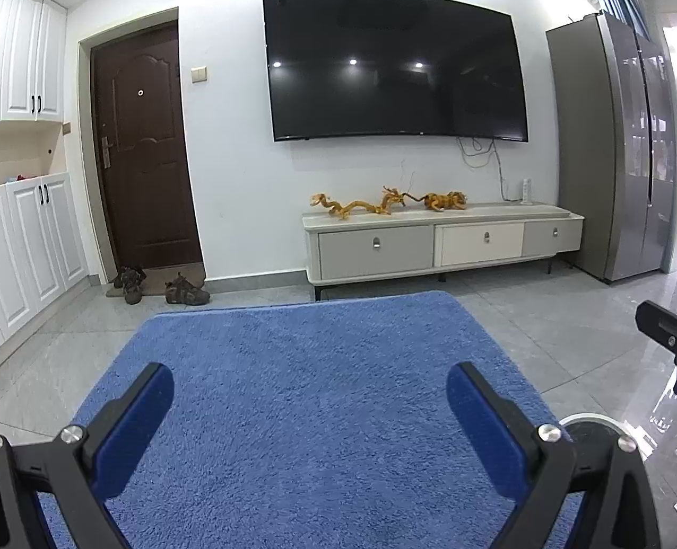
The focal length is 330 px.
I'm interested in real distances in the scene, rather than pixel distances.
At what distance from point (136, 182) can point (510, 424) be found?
2668 mm

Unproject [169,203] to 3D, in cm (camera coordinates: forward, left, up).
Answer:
(217.5, 126.3, 53.8)

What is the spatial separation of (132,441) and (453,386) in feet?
0.35

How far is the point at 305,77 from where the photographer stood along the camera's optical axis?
1.42 metres

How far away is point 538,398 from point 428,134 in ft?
5.26

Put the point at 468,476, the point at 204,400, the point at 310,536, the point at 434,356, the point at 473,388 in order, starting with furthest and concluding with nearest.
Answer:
1. the point at 434,356
2. the point at 204,400
3. the point at 468,476
4. the point at 310,536
5. the point at 473,388

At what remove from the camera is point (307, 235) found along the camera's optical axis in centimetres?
150.9

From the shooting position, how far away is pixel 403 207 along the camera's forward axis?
1.72 metres

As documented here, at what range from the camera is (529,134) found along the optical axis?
1.75 meters

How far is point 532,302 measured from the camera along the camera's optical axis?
148.4 centimetres

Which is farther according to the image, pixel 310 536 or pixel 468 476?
pixel 468 476

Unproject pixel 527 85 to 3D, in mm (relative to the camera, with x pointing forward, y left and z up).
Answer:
(1632, -1294, 1236)

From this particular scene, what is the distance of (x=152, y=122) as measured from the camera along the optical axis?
1.94 meters

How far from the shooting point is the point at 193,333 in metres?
0.52

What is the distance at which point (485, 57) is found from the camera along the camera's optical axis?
4.847 feet

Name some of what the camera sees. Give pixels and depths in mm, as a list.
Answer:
- blue cover (303, 388): 395 mm

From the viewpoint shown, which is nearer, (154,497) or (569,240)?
(154,497)

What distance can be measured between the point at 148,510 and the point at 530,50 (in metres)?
2.67
